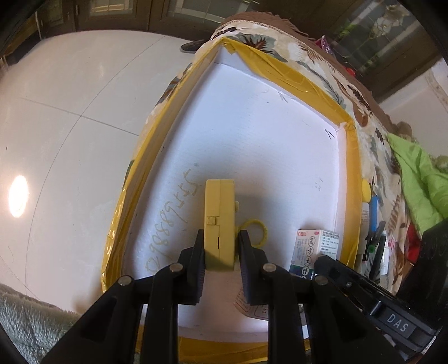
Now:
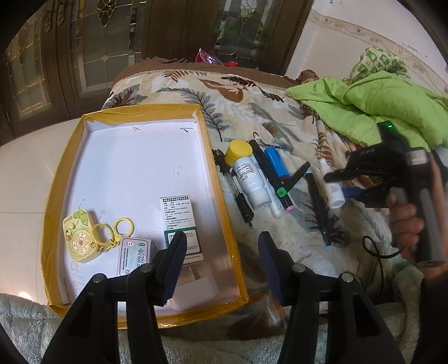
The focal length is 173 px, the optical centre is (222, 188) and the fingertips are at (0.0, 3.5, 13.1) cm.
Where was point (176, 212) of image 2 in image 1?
[328, 251]
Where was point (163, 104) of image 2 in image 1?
[323, 93]
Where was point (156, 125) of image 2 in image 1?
[303, 109]
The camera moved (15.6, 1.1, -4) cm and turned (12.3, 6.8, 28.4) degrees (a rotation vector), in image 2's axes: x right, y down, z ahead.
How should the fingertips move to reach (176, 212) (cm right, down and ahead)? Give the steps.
Same point in image 1: (328, 251)
Lens distortion: too large to triangulate
Depth by eye ≈ 17.5 cm
Right of the camera ≈ -4.8 cm
Down from the camera ≈ 2.5 cm
From the fingertips = (right, down, depth) - fingertips = (-4.8, 2.5, 17.5) - (0.0, 3.5, 13.1) = (-4.8, -1.0, 4.4) cm
Would the fingertips close on that exact spot? no
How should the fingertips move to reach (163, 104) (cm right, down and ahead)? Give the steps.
Same point in image 1: (323, 93)
Lens distortion: too large to triangulate
Depth by eye ≈ 26.5 cm
Right of the camera ≈ -10.3 cm
Down from the camera ≈ -14.7 cm
From the fingertips = (right, down, depth) - fingertips = (-10.3, -14.7, 26.5) - (0.0, 3.5, 13.1) = (-10.3, -18.2, 13.4) cm
Would the fingertips close on that exact spot? no
